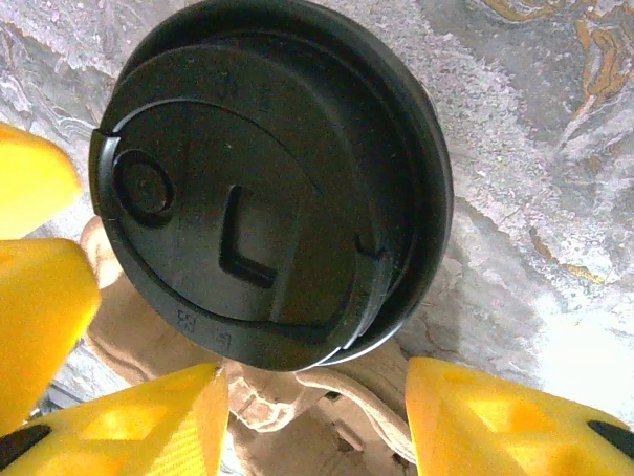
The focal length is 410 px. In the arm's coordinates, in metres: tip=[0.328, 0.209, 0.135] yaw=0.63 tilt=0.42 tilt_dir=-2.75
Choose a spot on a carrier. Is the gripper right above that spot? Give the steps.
Carrier: pixel (290, 414)
Spot straight below the gripper: (413, 218)
Offset right in the picture ≈ -0.037 m
Offset up in the picture ≈ -0.077 m
Picture right, in the arm's axes = (cos(yaw), sin(yaw)) = (cos(0.63), sin(0.63)) = (0.808, 0.589)
Picture up, in the arm's axes = (-sin(yaw), cos(yaw)) = (-0.589, 0.808)
Move = offset right × picture right + offset up × picture up = -0.037 × (0.808, 0.589) + (-0.077) × (-0.589, 0.808) = (0.015, -0.084) m
New position = tip + move = (0.328, 0.209) + (0.015, -0.084) = (0.343, 0.125) m
Distance to move = √(0.015² + (-0.084)²) = 0.085 m
Lined up (within 0.02 m)? 0.085 ≥ 0.02, so no
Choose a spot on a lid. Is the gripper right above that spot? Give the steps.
Lid: pixel (260, 172)
Spot straight below the gripper: (413, 218)
Offset right in the picture ≈ -0.008 m
Offset up in the picture ≈ 0.049 m
Picture right, in the arm's axes = (cos(yaw), sin(yaw)) = (cos(0.63), sin(0.63)) = (0.808, 0.589)
Picture up, in the arm's axes = (-sin(yaw), cos(yaw)) = (-0.589, 0.808)
Move = offset right × picture right + offset up × picture up = -0.008 × (0.808, 0.589) + 0.049 × (-0.589, 0.808) = (-0.035, 0.035) m
New position = tip + move = (0.328, 0.209) + (-0.035, 0.035) = (0.293, 0.244) m
Distance to move = √((-0.035)² + 0.035²) = 0.049 m
Lined up (within 0.02 m)? 0.049 ≥ 0.02, so no
